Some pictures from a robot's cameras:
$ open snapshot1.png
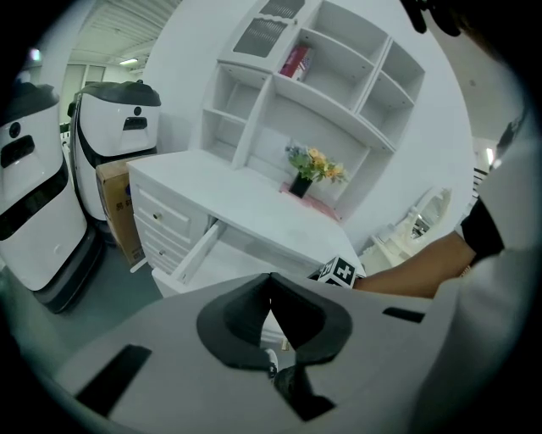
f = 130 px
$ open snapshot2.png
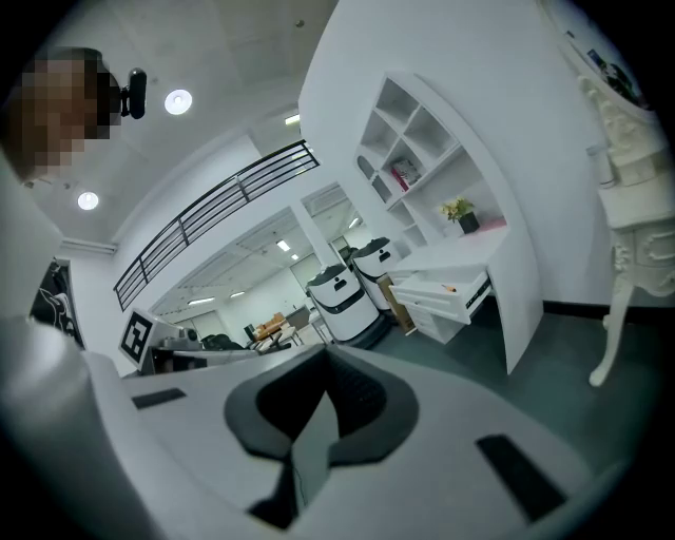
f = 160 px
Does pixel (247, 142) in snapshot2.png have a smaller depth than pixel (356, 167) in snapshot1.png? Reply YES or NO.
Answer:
NO
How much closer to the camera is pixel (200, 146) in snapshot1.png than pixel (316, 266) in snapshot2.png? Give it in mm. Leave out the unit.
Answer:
5573
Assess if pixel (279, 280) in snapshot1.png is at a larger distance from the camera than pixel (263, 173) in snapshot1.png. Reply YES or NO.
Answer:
NO
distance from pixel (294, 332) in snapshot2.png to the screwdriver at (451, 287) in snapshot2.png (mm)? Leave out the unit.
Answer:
2658
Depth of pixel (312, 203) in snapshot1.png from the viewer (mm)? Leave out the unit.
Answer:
783
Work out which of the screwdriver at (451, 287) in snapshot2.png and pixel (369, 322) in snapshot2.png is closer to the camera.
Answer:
screwdriver at (451, 287) in snapshot2.png
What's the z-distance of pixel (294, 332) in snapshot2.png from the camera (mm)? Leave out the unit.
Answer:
2799
